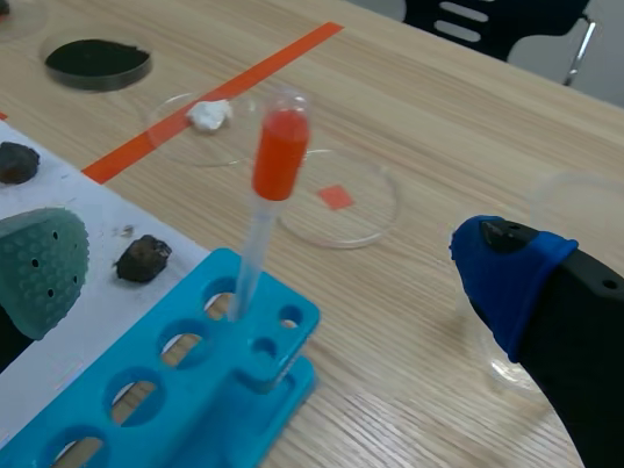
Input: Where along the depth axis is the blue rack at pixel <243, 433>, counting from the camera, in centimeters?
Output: roughly 19.4 cm
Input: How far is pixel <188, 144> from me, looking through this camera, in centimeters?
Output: roughly 32.7 cm
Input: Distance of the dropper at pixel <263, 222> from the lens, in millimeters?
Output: roughly 128 mm
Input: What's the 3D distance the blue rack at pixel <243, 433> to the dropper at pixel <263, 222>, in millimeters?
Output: roughly 111 mm
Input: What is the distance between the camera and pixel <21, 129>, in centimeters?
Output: roughly 31.6 cm
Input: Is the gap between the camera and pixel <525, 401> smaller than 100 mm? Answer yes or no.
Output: no
